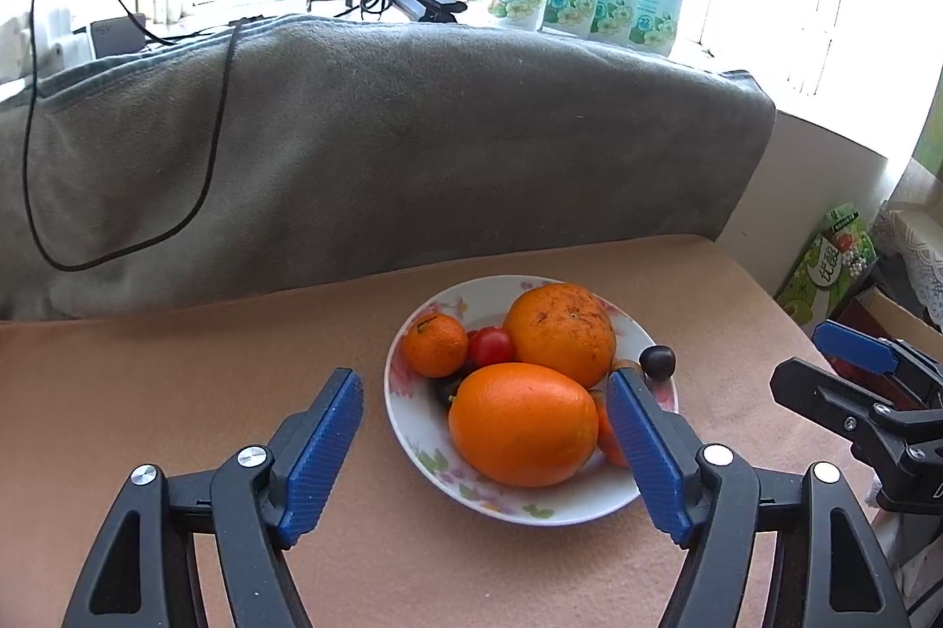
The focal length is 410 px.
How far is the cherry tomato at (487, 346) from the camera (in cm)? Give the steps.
True span ≈ 2.5 cm
Edge pixels: (467, 351), (512, 341)
Span in pixels = sqrt((512 - 467)^2 + (351 - 341)^2) = 46 px
Distance from the camera = focal length * true span / span in pixels = 410 * 2.5 / 46 = 22.3 cm
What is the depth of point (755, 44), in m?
1.168
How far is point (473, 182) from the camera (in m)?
0.277
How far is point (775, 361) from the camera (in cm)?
29.6
